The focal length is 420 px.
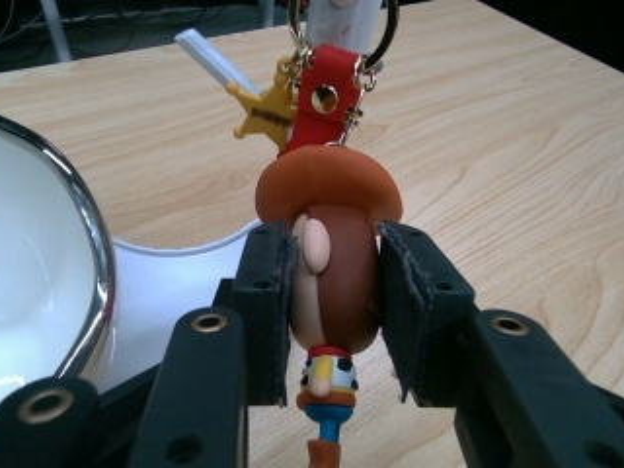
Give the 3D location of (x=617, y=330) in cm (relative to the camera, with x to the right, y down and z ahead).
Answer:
(15.5, 4.9, 22.1)

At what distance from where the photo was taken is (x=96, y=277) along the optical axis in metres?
0.117

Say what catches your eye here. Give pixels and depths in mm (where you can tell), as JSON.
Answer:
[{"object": "cowboy figure keychain", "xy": [328, 283], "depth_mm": 91}, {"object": "gold star charm", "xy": [264, 116], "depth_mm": 139}, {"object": "metal ring", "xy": [390, 38]}, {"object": "red strap", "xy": [322, 104], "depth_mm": 122}]

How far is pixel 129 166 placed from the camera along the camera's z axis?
25.0cm

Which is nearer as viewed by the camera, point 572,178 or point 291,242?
point 291,242

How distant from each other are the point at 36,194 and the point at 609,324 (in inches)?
10.47

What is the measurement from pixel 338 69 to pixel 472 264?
0.156 m

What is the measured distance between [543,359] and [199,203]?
0.671 ft

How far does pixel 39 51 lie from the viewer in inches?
60.46

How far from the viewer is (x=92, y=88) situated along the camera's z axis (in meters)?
0.297

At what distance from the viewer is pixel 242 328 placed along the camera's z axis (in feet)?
0.227

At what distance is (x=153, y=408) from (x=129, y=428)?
15 millimetres

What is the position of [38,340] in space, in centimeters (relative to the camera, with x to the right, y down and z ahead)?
(-10.4, 4.0, 15.5)

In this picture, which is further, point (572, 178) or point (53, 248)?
point (572, 178)

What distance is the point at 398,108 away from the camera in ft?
1.101

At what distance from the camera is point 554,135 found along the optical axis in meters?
0.339

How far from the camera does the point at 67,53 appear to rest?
136.9cm

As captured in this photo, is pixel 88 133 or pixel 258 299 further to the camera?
pixel 88 133
